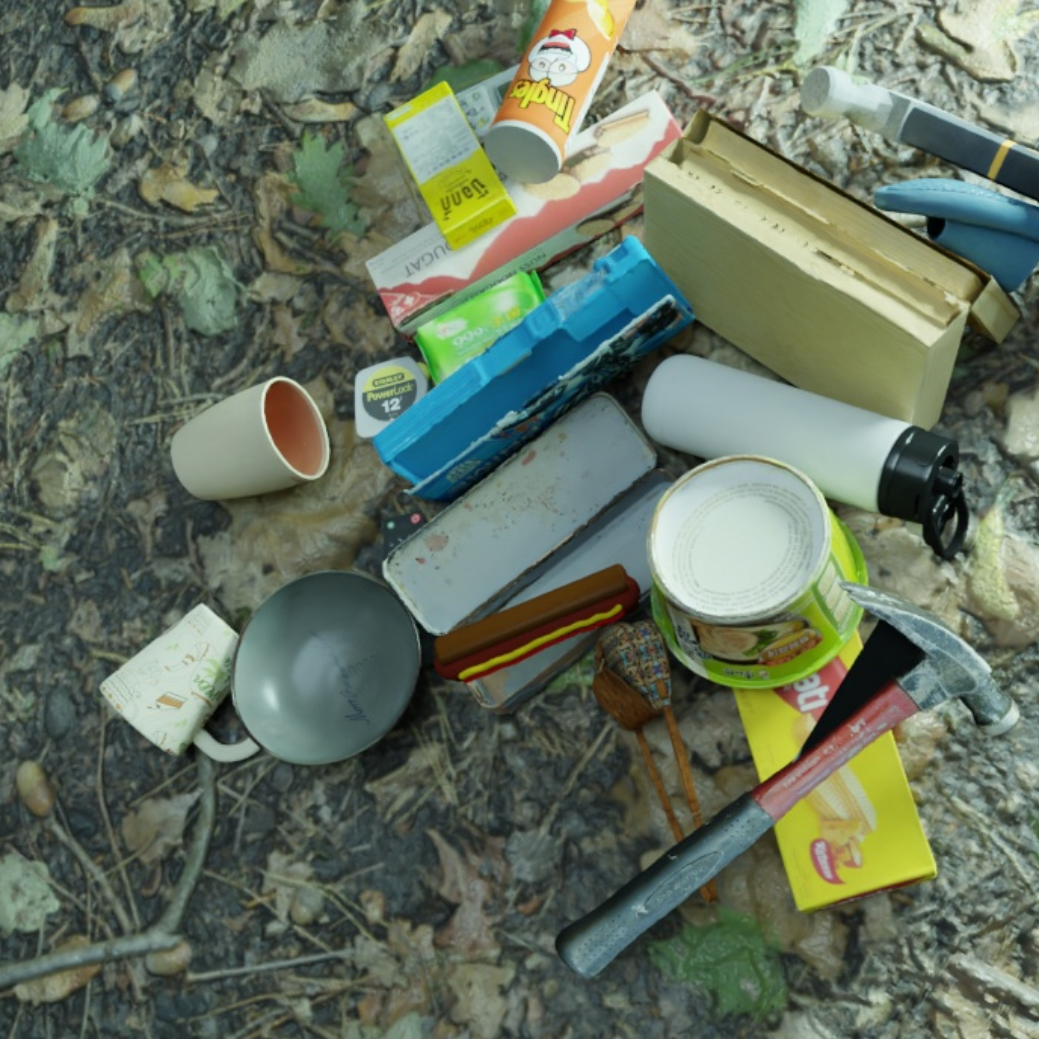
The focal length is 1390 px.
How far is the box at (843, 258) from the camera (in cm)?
98.2
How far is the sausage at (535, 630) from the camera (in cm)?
97.2
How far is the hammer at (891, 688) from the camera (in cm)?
87.3
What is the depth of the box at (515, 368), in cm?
101.7
